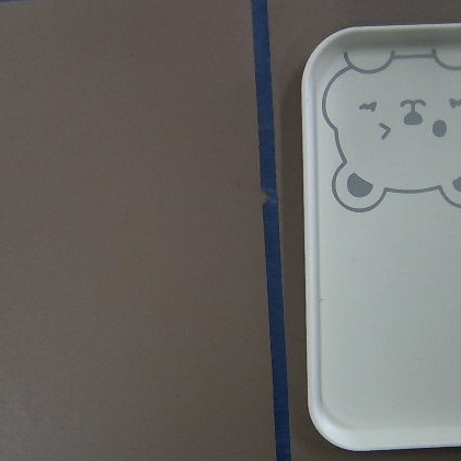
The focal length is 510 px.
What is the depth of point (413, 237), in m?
0.328
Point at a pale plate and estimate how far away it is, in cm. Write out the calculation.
Location: (428, 313)
Edges: (424, 25), (432, 447)
Size in pixels = sqrt((432 - 424)^2 + (447 - 25)^2) = 422 px
Actual size ≈ 27.0 cm
Depth = focal length * actual size / size in pixels = 510 * 27.0 / 422 = 32.6 cm
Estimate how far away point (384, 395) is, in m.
0.339
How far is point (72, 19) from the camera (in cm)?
31.5
